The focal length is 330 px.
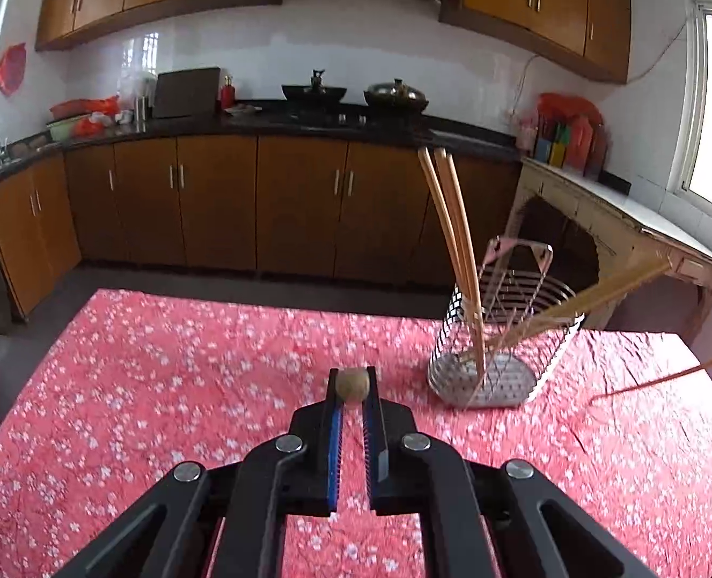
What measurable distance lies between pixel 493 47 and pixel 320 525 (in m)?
2.17

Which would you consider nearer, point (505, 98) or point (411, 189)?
point (411, 189)

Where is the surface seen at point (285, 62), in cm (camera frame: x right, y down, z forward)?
(-38.4, -124.4, 147.7)

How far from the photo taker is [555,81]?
1.50m

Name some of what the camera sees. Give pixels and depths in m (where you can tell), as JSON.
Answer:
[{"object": "wire rack", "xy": [507, 337]}, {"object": "worktop", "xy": [149, 353], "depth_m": 0.323}, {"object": "chopstick", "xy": [353, 381]}]

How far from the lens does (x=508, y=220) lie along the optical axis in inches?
56.67

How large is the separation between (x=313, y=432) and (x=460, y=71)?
6.620 feet

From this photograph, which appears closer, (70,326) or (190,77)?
(70,326)

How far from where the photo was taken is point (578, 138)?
1354mm

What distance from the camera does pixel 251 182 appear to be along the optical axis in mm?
1309

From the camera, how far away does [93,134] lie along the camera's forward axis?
124.4 centimetres

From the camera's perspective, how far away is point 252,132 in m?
1.20

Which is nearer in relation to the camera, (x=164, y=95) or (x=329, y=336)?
(x=329, y=336)

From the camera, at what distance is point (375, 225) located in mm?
1446

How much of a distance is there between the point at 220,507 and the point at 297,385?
271 mm

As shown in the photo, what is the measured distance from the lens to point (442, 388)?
13.18 inches

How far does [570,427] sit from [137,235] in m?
1.80

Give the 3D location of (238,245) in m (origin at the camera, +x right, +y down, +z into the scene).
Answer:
(-0.547, -0.203, 1.470)
